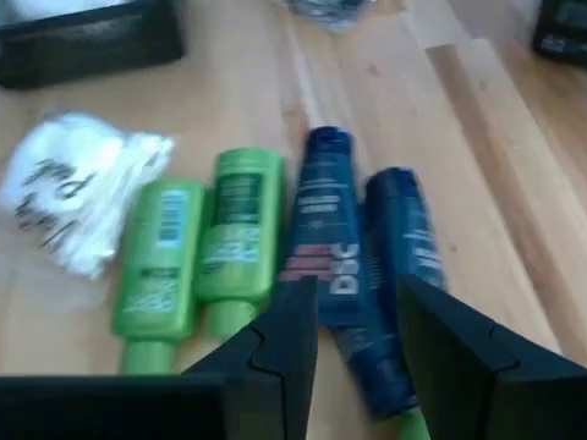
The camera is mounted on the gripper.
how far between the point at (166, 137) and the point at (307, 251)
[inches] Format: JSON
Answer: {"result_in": 4.4}
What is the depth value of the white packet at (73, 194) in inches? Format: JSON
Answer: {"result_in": 8.4}
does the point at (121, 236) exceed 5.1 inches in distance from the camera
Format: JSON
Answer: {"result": true}
